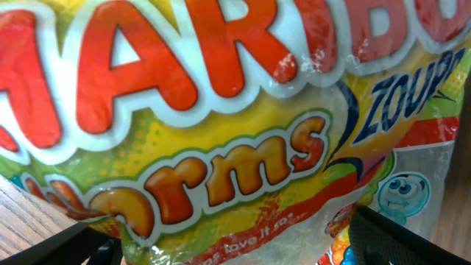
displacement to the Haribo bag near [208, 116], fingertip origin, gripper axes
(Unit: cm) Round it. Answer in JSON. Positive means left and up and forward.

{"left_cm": 0, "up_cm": 5, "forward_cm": -3}

